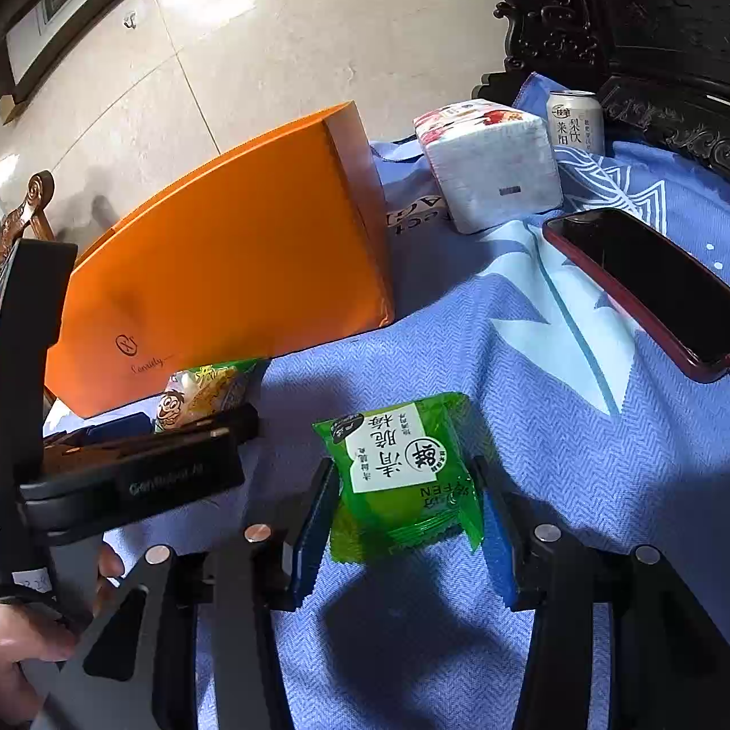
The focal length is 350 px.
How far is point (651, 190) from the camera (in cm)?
21.3
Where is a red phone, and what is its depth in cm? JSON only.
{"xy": [697, 320], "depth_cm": 13.2}
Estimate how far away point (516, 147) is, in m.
0.19
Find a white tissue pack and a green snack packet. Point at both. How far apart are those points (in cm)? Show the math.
White tissue pack: pixel (489, 153), depth ≈ 19.6 cm
Green snack packet: pixel (407, 482), depth ≈ 10.3 cm
Offset across the image ≈ 18.9 cm
Depth offset = 19.6 − 10.3 = 9.3 cm
Straight-line distance = √(offset across the image² + depth offset²) = √(18.9² + 9.3²) = 21.1 cm
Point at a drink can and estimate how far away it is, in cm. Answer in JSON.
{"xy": [574, 112], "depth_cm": 25.4}
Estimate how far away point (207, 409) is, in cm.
16.8
